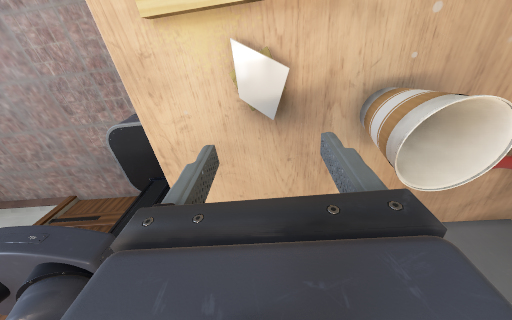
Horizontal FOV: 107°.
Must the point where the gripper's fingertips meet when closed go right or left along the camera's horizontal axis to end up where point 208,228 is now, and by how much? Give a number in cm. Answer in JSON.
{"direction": "left", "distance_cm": 2.7}

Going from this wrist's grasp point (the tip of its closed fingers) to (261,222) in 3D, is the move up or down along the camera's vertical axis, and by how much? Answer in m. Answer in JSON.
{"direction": "down", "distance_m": 0.032}

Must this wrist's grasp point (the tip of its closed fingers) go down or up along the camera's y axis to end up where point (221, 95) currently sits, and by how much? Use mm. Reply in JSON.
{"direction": "up", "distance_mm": 77}

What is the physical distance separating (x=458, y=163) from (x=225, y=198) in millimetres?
310

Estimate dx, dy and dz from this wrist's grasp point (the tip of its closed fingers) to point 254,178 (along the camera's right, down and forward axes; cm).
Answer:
(-1.2, 4.1, 16.1)

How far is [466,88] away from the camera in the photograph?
9.39 inches

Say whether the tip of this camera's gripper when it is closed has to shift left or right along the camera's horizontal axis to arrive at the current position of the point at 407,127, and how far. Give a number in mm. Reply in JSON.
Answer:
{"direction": "right", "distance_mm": 119}

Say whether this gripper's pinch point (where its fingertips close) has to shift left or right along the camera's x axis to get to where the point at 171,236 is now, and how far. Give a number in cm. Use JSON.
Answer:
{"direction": "left", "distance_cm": 4.0}

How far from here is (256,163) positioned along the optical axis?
1.012ft

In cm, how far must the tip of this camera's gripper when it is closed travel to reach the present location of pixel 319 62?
14.3

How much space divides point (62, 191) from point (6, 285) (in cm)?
143.6

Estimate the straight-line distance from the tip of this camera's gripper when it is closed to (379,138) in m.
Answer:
0.13

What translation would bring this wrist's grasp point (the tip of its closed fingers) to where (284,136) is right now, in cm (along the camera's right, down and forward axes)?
(3.2, -2.5, 11.9)

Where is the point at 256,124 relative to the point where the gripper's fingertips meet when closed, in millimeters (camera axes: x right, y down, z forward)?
(-9, -42, 111)

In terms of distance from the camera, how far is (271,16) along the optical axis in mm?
209

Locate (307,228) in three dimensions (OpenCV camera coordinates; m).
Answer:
(0.017, 0.023, 0.063)

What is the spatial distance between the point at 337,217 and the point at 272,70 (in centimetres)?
18.6

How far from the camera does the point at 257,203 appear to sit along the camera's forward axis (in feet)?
0.25

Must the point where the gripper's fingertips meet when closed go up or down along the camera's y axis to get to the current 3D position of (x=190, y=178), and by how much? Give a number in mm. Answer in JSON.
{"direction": "down", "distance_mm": 21}

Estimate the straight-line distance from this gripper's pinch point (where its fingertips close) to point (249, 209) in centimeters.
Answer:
9.5
